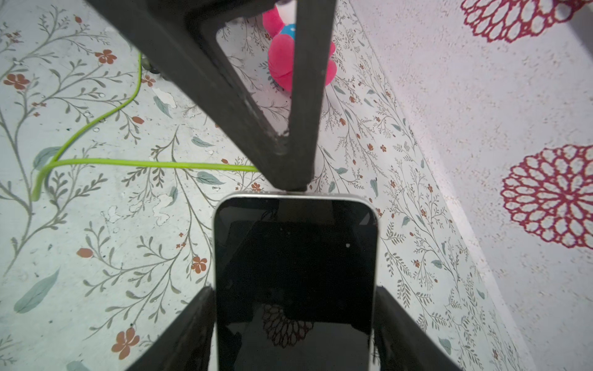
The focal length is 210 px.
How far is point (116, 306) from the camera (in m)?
0.176
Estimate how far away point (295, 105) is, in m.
0.070
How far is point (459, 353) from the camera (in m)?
0.344
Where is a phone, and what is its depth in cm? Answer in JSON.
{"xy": [295, 245], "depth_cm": 9.4}
